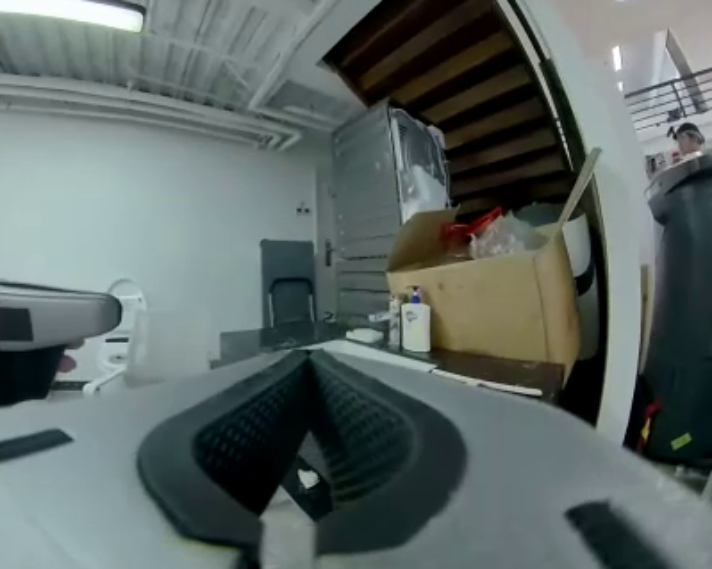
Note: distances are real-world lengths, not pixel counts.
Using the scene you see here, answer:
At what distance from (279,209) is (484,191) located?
2.179 meters

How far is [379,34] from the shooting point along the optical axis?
1.369m

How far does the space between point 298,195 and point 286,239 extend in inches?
23.22

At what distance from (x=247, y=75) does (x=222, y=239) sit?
161.6cm

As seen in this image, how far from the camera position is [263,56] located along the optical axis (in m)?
1.642

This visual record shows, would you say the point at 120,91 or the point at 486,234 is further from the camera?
the point at 120,91

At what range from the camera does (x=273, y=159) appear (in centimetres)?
279.2

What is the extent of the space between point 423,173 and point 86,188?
8.903 ft

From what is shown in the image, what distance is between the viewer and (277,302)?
2.681 meters

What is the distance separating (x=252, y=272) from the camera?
2.672 m

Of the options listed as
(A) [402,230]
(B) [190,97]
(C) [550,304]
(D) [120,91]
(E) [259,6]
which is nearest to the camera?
(C) [550,304]

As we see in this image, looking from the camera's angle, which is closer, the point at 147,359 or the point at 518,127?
the point at 147,359

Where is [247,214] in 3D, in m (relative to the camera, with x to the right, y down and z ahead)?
(-1.146, -0.712, 2.614)

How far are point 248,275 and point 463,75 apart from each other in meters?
2.604

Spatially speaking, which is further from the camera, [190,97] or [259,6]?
[190,97]

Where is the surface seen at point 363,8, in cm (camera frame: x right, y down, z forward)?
(12.2, -163.9, 110.4)

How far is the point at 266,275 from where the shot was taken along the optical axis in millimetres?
2612

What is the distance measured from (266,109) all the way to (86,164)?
1789mm

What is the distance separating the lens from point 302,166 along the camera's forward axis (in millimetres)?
3072

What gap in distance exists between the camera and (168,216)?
2.071 metres

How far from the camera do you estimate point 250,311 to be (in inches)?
105.01

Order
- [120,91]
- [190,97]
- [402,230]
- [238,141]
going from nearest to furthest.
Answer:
[402,230], [120,91], [190,97], [238,141]

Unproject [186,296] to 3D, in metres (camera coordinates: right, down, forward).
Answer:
(-1.553, 0.178, 2.230)
